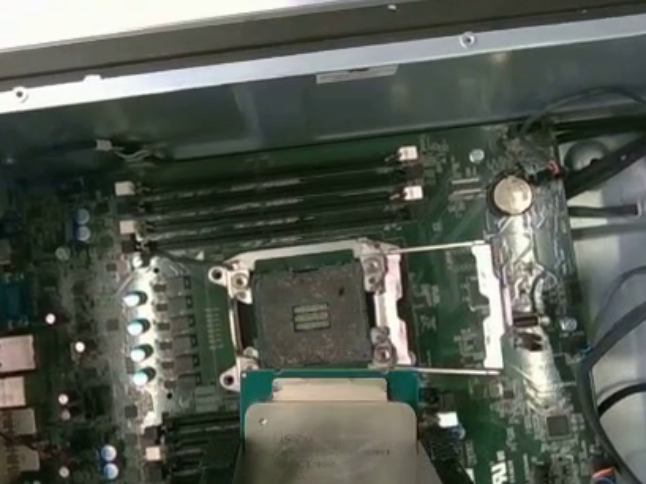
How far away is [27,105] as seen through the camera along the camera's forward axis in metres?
0.19

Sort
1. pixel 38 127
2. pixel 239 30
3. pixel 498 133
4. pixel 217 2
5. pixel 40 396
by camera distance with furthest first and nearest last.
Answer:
pixel 217 2, pixel 498 133, pixel 40 396, pixel 38 127, pixel 239 30

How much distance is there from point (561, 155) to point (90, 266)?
269 millimetres

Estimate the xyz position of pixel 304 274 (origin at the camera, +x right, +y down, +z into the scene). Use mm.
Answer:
(-10, 17, 331)

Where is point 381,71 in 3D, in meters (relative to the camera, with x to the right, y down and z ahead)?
(0.022, -0.063, 0.233)

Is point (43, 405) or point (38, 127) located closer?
point (38, 127)

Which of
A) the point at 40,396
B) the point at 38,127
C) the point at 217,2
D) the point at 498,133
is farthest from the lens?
the point at 217,2

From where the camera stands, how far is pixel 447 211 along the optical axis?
338mm

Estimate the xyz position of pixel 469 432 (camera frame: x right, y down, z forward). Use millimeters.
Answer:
(76, 99, 333)

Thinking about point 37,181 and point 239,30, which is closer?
point 239,30

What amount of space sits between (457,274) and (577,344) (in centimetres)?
7.2

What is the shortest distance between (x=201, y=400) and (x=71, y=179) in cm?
13.8

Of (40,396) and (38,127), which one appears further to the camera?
(40,396)

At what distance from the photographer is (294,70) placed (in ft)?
0.62

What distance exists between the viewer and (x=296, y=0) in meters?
0.36

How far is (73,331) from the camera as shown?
12.93 inches

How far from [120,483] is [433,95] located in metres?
0.25

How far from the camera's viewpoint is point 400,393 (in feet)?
0.54

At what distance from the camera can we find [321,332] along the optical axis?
12.96 inches

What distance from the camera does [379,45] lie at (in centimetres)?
19.0

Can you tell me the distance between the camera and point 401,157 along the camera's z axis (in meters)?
0.32

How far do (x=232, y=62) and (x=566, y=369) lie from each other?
0.25 meters

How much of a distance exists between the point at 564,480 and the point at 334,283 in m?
0.16
